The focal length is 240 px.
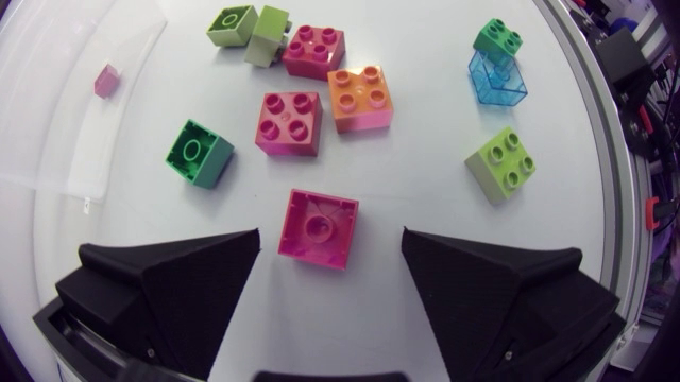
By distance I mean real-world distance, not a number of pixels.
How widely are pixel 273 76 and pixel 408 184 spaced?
0.11 meters

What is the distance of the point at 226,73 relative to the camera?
0.16 meters

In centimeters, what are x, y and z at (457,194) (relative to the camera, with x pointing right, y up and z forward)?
(7.2, -1.2, 12.3)

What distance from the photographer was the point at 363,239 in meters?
0.12

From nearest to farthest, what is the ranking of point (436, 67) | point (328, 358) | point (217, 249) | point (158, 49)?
point (217, 249) → point (328, 358) → point (436, 67) → point (158, 49)

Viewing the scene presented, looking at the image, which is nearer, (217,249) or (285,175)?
(217,249)

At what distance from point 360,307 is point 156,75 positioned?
26.1cm

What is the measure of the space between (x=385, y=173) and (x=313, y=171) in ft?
0.13

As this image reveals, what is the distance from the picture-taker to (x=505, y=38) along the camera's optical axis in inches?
4.89

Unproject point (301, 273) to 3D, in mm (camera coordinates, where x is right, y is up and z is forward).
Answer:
(-16, -55, 123)

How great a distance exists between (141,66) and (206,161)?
0.19 meters

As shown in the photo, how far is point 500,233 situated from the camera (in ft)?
0.37

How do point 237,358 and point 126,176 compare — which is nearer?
point 237,358

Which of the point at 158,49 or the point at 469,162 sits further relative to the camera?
the point at 158,49

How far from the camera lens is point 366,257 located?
0.12 meters

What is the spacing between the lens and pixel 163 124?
16.1 centimetres

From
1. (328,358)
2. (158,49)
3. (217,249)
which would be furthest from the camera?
(158,49)

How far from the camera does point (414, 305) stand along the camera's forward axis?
11.1cm

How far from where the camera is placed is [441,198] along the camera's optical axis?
0.12 meters

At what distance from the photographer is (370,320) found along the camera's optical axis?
0.11 metres

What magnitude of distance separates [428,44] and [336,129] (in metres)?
0.10

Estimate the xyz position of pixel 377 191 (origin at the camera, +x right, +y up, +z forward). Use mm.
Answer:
(26, -10, 129)

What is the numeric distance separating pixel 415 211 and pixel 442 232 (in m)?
0.02
